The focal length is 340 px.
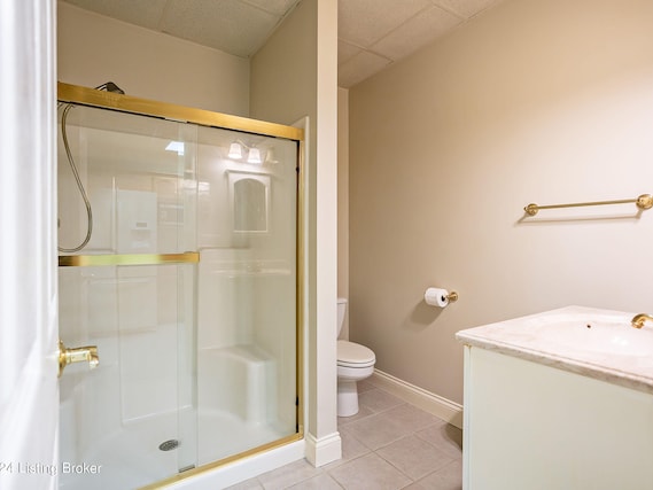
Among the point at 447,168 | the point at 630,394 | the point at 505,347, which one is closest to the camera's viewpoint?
the point at 630,394

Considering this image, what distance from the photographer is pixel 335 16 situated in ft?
6.06

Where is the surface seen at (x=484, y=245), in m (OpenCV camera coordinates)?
(0.97, 0.00, 2.02)

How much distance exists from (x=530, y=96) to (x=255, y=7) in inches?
65.3

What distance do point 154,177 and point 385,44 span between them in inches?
70.0

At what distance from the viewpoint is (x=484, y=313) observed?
6.60ft

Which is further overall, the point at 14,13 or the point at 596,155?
the point at 596,155

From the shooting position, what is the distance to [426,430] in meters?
2.10

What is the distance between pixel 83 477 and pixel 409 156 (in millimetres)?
2590

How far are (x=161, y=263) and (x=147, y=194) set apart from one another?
357mm

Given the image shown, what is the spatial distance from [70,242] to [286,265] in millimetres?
1030

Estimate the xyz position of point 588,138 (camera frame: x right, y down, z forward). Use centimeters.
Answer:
(125, -51, 156)

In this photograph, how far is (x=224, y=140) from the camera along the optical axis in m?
1.81

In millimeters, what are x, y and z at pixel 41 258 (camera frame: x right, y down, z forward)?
(-379, 18, 466)

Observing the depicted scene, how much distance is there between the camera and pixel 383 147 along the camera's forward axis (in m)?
2.73

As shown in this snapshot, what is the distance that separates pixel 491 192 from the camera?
198cm

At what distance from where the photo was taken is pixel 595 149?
5.05 feet

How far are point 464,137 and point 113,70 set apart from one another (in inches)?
89.4

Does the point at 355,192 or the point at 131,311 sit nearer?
the point at 131,311

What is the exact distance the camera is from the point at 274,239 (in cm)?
198

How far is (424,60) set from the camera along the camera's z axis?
7.79 ft

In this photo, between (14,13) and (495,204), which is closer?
(14,13)

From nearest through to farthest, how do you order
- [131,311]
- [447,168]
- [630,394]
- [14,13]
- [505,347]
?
[14,13] → [630,394] → [505,347] → [131,311] → [447,168]
